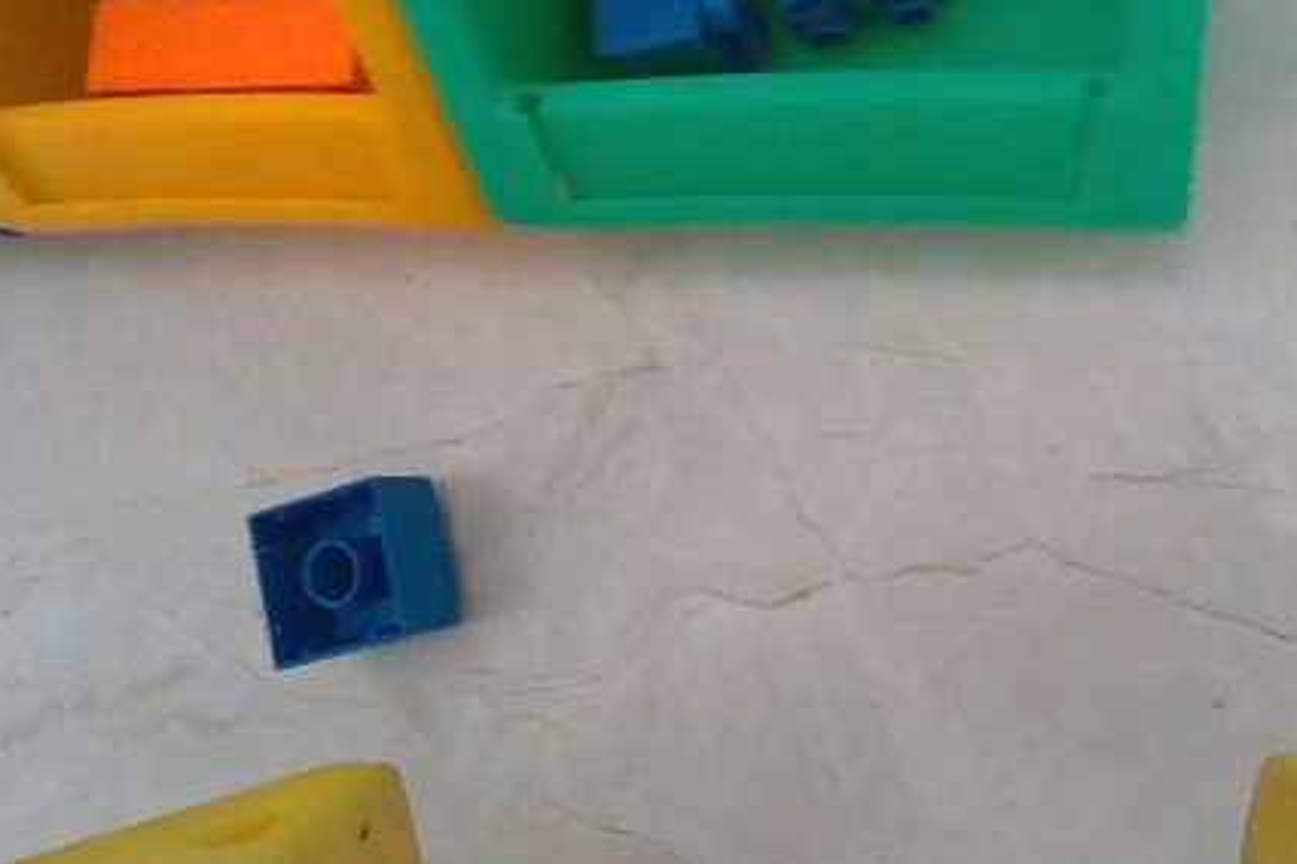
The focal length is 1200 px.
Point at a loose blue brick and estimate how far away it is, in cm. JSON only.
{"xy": [355, 566], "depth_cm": 23.3}
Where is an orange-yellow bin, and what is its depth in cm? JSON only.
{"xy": [184, 163], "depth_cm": 22.6}
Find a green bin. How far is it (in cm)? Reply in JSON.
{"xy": [822, 154], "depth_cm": 19.2}
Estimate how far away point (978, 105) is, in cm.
18.1
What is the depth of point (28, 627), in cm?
28.3
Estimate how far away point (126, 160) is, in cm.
22.9
